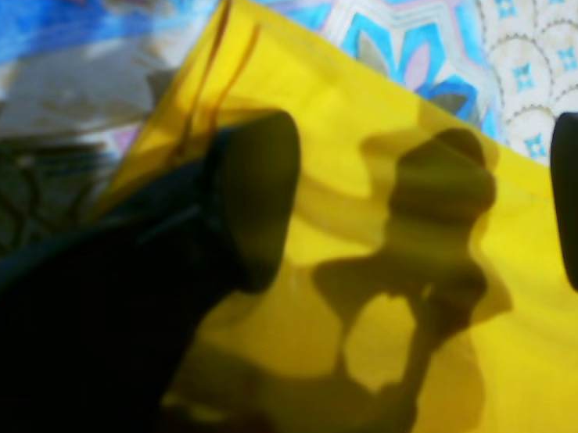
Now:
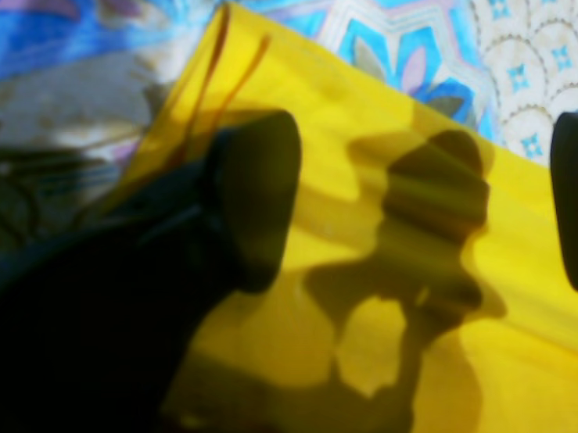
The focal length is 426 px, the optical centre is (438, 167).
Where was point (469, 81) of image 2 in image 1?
[473, 79]
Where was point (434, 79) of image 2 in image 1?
[438, 76]
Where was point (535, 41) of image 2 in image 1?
[541, 41]
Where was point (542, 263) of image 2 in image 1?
[542, 263]
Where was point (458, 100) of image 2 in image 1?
[461, 97]
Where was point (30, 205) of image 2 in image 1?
[30, 186]
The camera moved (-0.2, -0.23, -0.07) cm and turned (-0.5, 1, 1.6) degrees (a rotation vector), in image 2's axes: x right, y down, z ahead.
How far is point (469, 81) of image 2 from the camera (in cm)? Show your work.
In image 1: (473, 79)
Lens distortion: small
With the camera's turn undone = (473, 79) rotated by (0.5, -1, -1.6) degrees = (463, 74)
Disparity in y = 74 - 81 = -7 px, too small to triangulate
Depth ≈ 15.2 cm
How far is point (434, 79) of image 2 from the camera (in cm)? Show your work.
In image 1: (438, 76)
Lens distortion: small
With the camera's turn undone = (438, 76) rotated by (0.5, -1, -1.6) degrees = (428, 72)
Disparity in y = 72 - 79 = -7 px, too small to triangulate
Depth ≈ 14.4 cm
